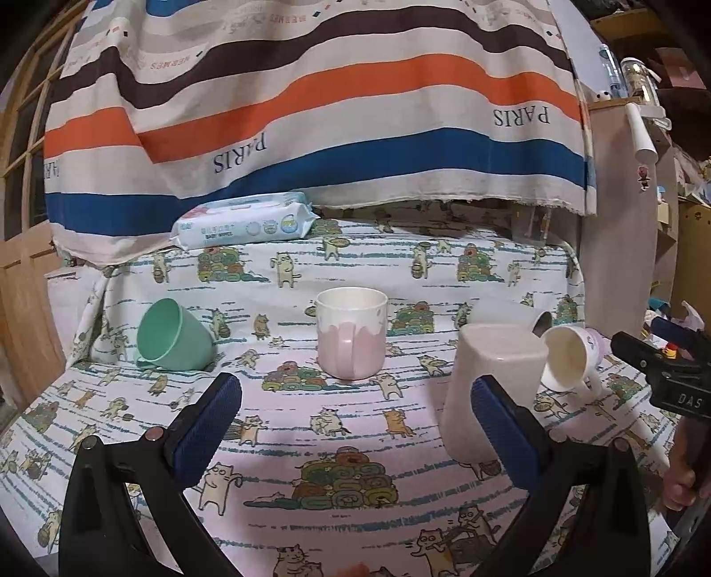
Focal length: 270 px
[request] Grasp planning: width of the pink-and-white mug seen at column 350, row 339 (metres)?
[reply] 0.076m wide.
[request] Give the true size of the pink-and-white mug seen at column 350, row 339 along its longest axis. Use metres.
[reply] Looks like 0.117m.
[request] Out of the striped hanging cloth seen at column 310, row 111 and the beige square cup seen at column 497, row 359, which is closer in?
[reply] The beige square cup is nearer.
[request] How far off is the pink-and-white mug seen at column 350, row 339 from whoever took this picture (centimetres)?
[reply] 28.1cm or so.
